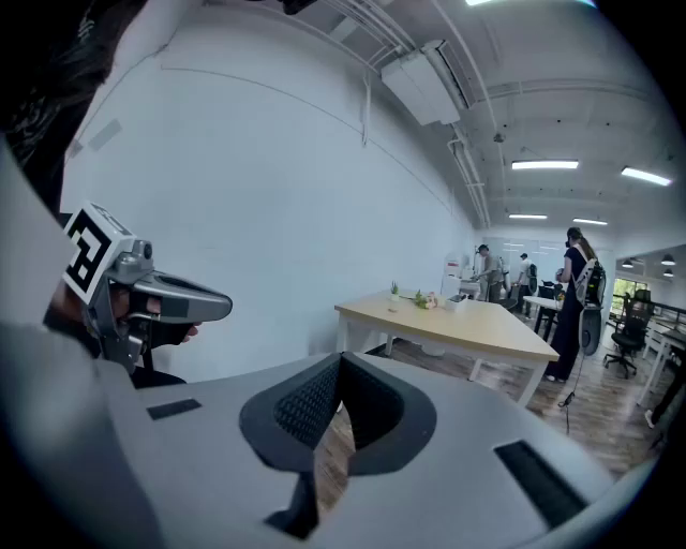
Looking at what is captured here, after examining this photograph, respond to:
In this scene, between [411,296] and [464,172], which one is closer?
[411,296]

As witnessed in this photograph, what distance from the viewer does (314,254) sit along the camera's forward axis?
1.082 m

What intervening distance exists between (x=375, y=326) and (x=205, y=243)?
929 millimetres

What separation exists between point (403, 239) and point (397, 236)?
0.486ft

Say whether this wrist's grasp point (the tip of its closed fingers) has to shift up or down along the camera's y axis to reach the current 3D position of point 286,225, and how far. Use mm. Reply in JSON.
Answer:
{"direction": "up", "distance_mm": 346}

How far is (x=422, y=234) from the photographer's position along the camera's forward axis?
2.090 m

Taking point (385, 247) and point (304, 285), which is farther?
point (385, 247)

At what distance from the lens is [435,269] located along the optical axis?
2.542 m

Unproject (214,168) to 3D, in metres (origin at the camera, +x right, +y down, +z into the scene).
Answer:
(-0.660, -0.550, 0.630)

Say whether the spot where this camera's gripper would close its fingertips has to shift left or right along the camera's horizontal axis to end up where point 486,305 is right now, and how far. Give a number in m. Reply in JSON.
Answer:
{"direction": "right", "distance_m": 1.147}

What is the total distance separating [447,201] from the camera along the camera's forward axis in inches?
108.58

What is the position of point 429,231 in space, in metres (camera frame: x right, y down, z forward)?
(1.329, -0.646, 2.227)

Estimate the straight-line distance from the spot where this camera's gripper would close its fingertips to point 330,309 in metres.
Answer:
1.134

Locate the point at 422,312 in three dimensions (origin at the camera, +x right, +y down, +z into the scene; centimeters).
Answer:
(44.3, 21.0, 81.1)

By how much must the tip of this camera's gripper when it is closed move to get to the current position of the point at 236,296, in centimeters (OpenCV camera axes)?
(-57.0, 7.2, 69.2)

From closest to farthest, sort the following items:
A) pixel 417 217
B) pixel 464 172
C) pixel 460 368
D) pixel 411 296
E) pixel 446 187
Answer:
pixel 411 296, pixel 460 368, pixel 417 217, pixel 464 172, pixel 446 187

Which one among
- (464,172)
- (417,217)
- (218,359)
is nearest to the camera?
(218,359)

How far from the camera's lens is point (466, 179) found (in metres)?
2.440

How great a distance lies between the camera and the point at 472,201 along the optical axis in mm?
3402

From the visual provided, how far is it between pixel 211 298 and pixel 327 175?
3.896 feet

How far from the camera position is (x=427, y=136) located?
2.099 m

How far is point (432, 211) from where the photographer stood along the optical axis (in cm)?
226.7

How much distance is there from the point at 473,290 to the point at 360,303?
11.135 feet

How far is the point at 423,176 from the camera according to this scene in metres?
2.025

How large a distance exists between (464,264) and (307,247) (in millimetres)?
4807

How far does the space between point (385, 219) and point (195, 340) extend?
5.718 ft

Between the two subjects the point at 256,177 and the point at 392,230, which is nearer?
the point at 256,177
